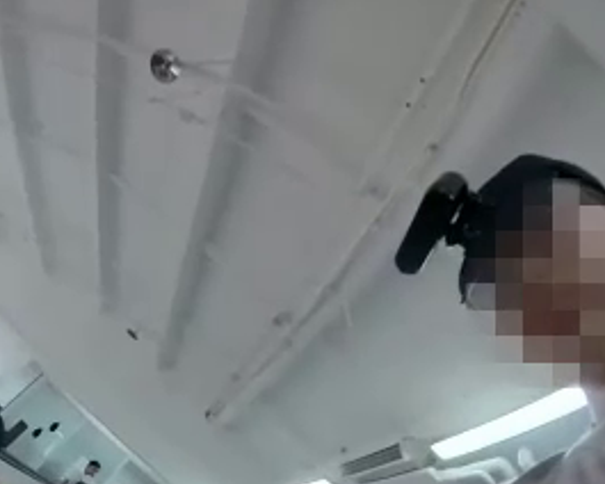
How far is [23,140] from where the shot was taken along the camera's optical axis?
382.2 cm

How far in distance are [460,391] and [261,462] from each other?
11.979 feet

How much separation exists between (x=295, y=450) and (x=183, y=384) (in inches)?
86.89

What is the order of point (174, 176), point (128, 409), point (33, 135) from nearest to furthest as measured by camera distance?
point (174, 176) → point (33, 135) → point (128, 409)

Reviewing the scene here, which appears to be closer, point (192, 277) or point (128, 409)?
point (192, 277)

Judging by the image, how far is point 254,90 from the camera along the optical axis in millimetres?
2706

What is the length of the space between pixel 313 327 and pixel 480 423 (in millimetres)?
1521

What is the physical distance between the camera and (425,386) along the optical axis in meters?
2.976

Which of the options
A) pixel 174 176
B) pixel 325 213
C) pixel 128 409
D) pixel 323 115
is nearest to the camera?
pixel 323 115

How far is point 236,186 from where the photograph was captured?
10.449ft

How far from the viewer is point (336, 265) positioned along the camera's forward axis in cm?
268.5

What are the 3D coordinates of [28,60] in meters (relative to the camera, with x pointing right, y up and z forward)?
(-2.842, 2.440, 3.280)

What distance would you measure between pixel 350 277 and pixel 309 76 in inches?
55.95

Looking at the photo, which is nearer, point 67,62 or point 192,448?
point 67,62

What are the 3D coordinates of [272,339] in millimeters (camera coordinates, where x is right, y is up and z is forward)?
(-264, -949, 3423)

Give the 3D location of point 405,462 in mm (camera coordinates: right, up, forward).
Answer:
(931, -1614, 2464)

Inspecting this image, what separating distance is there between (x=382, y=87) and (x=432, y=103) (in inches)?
14.98

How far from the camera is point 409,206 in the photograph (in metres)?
2.349

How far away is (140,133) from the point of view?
132.96 inches

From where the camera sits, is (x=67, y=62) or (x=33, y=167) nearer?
(x=67, y=62)

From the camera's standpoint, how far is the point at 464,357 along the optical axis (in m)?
2.716

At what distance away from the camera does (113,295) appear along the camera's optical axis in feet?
16.829

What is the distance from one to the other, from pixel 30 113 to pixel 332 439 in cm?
567.1
